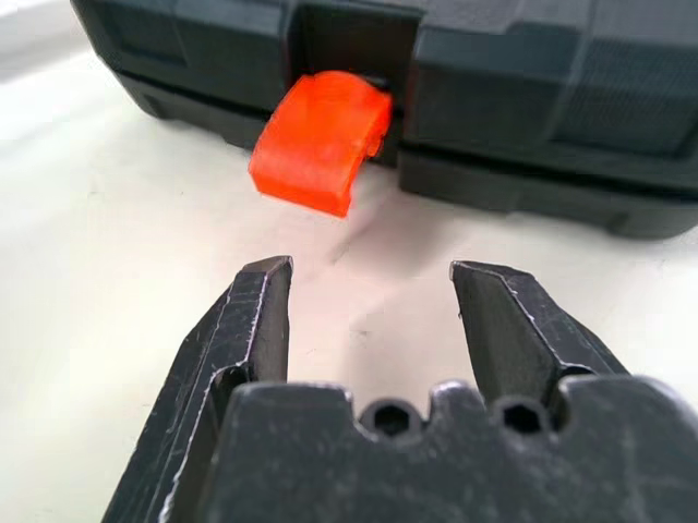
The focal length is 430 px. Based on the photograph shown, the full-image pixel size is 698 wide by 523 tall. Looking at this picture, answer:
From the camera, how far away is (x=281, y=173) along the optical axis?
0.118m

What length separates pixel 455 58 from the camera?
4.11 inches

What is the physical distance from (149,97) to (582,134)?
0.161 m

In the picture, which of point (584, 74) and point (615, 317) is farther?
point (615, 317)

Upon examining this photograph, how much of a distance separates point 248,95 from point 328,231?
0.177ft

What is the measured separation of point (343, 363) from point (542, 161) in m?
0.083

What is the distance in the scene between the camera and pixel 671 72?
0.098 meters

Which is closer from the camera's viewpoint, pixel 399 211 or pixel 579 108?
pixel 579 108

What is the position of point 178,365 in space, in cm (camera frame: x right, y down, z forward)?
(-2.6, 1.7, 6.6)

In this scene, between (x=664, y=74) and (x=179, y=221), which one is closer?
(x=664, y=74)

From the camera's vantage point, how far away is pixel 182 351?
0.068m

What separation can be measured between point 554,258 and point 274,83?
0.109 m

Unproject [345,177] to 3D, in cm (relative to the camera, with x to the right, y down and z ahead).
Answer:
(0.0, -2.2, 11.4)

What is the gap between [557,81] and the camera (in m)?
0.101

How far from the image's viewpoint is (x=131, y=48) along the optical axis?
15.4 cm

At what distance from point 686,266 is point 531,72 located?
3.69 inches

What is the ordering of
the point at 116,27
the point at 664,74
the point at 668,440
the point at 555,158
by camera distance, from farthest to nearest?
the point at 116,27, the point at 555,158, the point at 664,74, the point at 668,440

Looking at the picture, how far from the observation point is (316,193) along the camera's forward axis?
0.117m

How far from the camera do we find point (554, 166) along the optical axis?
0.122m

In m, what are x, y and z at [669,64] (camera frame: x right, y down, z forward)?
(0.075, -0.045, 0.097)

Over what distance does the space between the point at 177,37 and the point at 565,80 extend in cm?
11.6

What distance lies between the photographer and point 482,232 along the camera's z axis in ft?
0.501

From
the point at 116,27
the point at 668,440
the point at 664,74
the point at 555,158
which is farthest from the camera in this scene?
the point at 116,27
